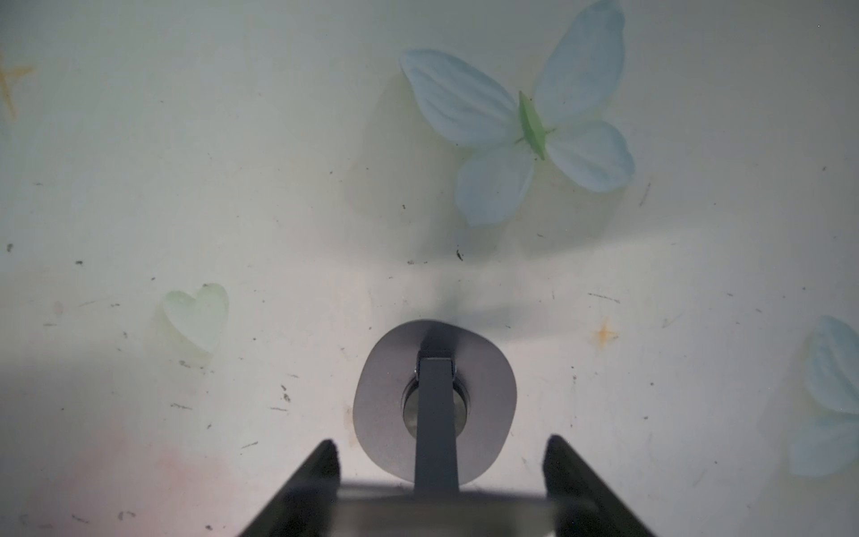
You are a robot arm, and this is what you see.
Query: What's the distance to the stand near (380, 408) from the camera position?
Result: 15.8 cm.
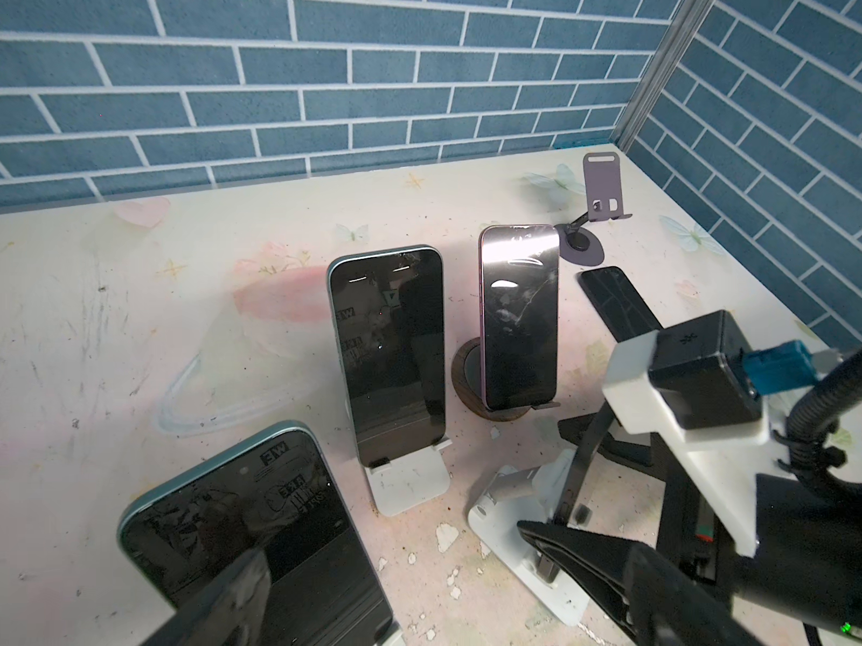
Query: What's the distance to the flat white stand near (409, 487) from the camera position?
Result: 30.2 cm.
